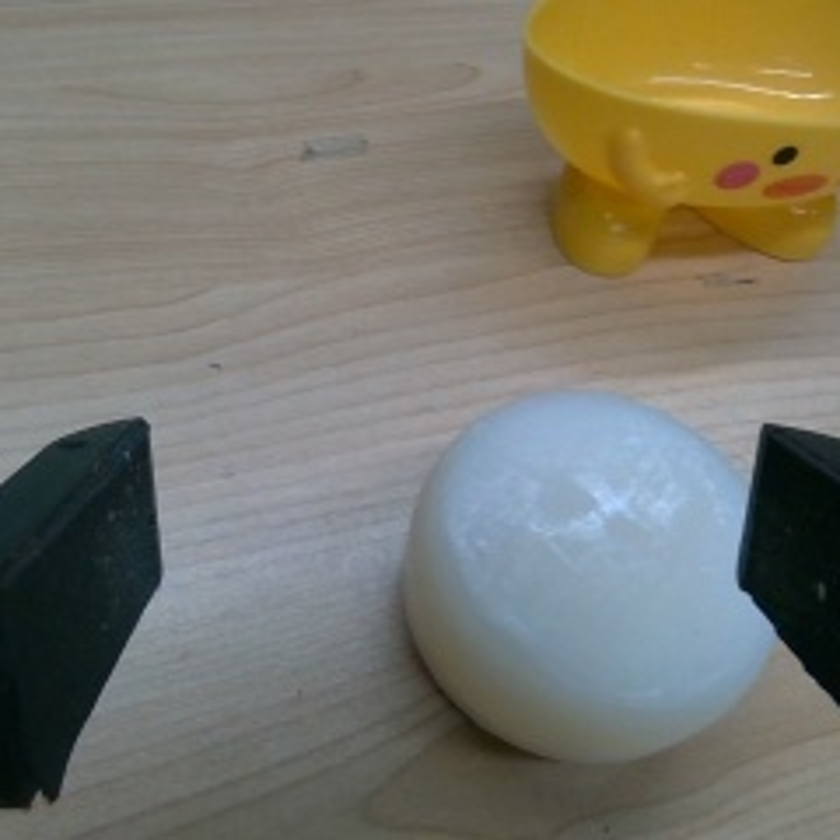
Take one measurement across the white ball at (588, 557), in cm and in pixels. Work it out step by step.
Physical size ~ 6.4 cm
Endpoints: (588, 393), (588, 761)
Size in the image = 761 - 393 = 368 px
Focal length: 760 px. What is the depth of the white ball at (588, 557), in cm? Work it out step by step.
Depth = focal length * physical size / size in the image = 760 * 6.4 / 368 = 13.2 cm
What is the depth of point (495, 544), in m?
0.12
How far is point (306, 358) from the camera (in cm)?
19.0
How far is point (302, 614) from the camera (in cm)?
15.4
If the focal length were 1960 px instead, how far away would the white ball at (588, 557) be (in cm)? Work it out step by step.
Depth = focal length * physical size / size in the image = 1960 * 6.4 / 368 = 34.1 cm
